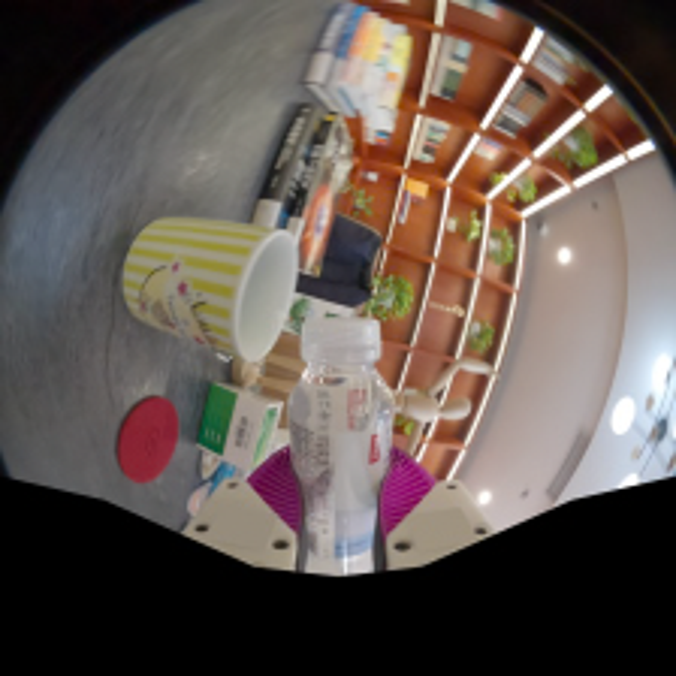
**Question:** What's the 3D distance the spot located at (149, 439) to the yellow-and-white striped mug located at (212, 282), in centimeters? No need to be exact. Number only.
**Answer:** 16

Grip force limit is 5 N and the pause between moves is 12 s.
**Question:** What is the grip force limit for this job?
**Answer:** 5 N

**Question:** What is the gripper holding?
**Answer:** A clear plastic bottle.

**Question:** Are the camera and the spot located at (149, 439) separated by more than 9cm?
**Answer:** yep

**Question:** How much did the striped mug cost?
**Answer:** Can't tell from the photo.

**Question:** How far would I have to move to get from the spot at (236, 436) to the spot at (351, 236) in a straight line, in centimeters? No need to be exact. Number only.
**Answer:** 80

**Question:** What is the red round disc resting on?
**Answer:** The red disc is resting on the grey tabletop.

**Question:** How do the small green-and-white box located at (236, 424) and the yellow-and-white striped mug located at (212, 282) compare, which is closer to the camera?
**Answer:** yellow-and-white striped mug

